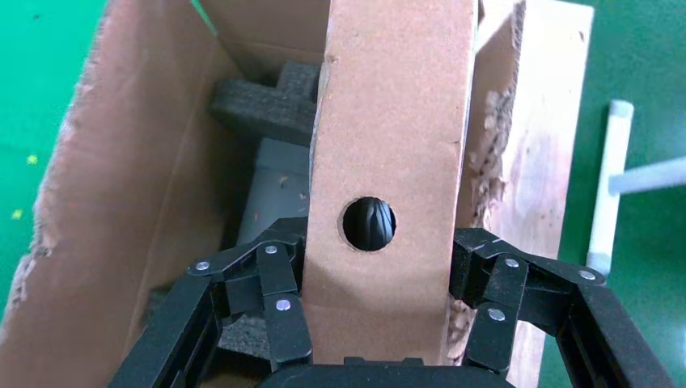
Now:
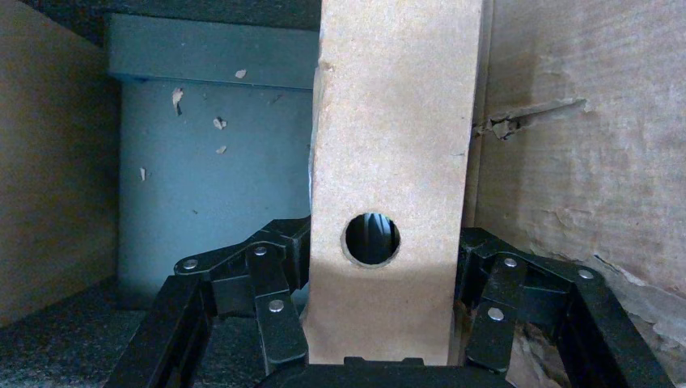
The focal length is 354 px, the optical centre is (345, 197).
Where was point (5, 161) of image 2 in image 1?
[199, 197]
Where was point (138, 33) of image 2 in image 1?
[269, 145]
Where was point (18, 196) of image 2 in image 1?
[197, 214]
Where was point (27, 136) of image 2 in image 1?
[208, 186]
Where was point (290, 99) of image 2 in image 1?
hidden
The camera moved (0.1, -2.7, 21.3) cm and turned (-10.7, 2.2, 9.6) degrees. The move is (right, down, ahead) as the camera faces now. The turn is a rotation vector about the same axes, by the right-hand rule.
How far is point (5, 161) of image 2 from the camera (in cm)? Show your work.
Match in image 1: (199, 197)
Lens distortion: small
With the camera's turn undone = (199, 197) rotated by (10.7, -2.2, -9.6) degrees = (178, 156)
Parallax in x = 178 − 5 = 173 px
Pixels from centre = 178 − 345 = -167 px
Depth = (focal length × move right − pixels from centre × move ahead) ÷ parallax = (354 × 0.1 − (-167) × 21.3) ÷ 173 = (35.4 − (-3557.1)) ÷ 173 = 3592.5 ÷ 173 = 20.8 cm
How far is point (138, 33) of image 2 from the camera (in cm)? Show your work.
Match in image 1: (269, 145)
Lens distortion: small
With the camera's turn undone = (269, 145) rotated by (10.7, -2.2, -9.6) degrees = (237, 90)
Parallax in x = 237 − 138 = 99 px
Pixels from centre = 237 − 345 = -108 px
Depth = (focal length × move right − pixels from centre × move ahead) ÷ parallax = (354 × 0.1 − (-108) × 21.3) ÷ 99 = (35.4 − (-2300.4)) ÷ 99 = 2335.8 ÷ 99 = 23.6 cm
